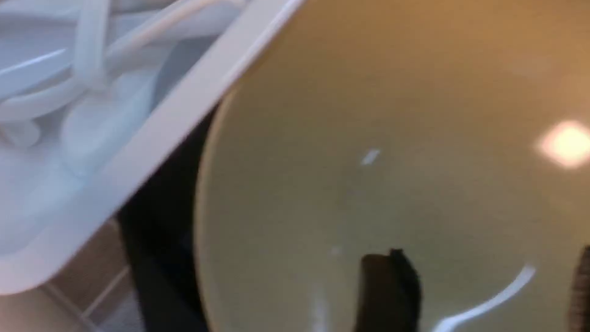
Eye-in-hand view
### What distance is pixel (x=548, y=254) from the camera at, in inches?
9.6 inches

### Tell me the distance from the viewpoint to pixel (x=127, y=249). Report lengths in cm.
29.7 centimeters

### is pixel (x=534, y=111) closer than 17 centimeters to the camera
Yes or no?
no

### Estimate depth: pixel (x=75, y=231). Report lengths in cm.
19.7 centimeters

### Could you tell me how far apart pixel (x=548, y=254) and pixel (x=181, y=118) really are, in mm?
167 millimeters

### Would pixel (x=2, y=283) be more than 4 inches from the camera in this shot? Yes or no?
yes

